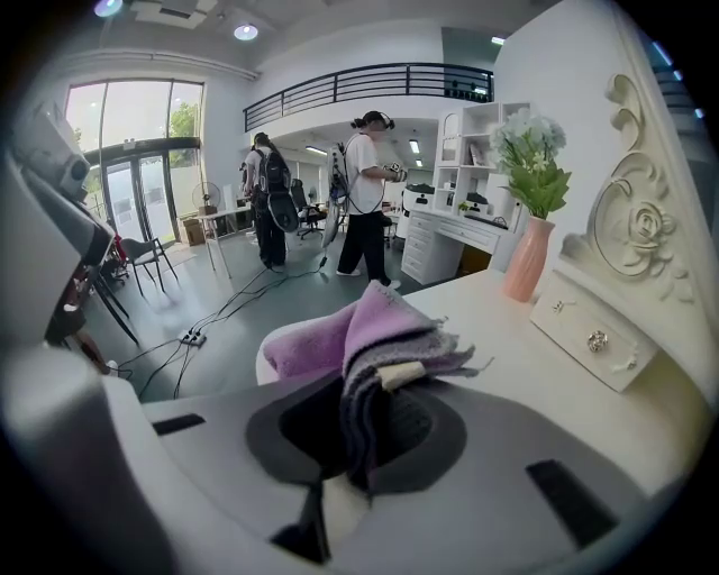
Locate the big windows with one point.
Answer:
(135, 157)

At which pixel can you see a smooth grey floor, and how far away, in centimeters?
(225, 293), 153.9 centimeters

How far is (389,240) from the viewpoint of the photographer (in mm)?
3048

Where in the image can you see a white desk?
[449, 238]

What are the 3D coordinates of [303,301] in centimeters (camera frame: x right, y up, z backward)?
(-50.4, -16.1, -152.7)

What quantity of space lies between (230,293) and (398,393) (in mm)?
2007

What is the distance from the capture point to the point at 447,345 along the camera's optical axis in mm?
74

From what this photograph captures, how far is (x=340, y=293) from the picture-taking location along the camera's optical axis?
65.14 inches

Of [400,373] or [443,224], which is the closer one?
[400,373]

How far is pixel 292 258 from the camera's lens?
2.330 meters

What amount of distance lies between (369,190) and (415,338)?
1.399m

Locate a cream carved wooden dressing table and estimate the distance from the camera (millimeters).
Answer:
[495,331], 160 millimeters

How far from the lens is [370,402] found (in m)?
0.079

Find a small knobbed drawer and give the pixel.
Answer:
(597, 336)

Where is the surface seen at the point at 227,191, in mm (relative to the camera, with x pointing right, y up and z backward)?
(-1702, 1209, -1722)

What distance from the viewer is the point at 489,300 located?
215 millimetres

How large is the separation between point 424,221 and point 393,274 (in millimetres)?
692

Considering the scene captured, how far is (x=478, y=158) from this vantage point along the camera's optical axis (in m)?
1.247

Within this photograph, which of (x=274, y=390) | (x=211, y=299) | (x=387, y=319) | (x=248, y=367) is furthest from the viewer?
(x=211, y=299)

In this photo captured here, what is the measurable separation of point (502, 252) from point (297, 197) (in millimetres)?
3140

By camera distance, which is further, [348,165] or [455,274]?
[455,274]

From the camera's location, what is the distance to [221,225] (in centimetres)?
304.7

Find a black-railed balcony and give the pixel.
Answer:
(360, 81)
